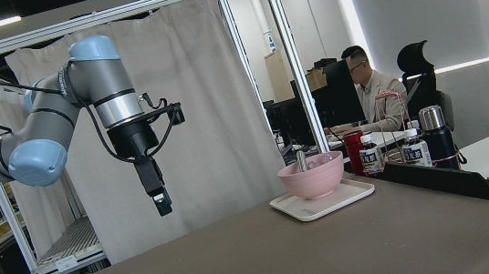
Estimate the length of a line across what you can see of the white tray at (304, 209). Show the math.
Actual span ≈ 26.8 cm
Edge pixels: (282, 211), (374, 188)
Span in the image = √((374 − 282)² + (211 − 188)²) = 95 px
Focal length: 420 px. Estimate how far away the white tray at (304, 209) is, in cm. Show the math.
Depth = focal length × actual span / span in the image = 420 × 26.8 / 95 = 118.5 cm
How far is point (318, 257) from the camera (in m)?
0.813
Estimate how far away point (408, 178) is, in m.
1.044
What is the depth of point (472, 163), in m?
1.351
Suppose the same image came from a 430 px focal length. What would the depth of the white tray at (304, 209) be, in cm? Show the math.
Depth = focal length × actual span / span in the image = 430 × 26.8 / 95 = 121.3 cm
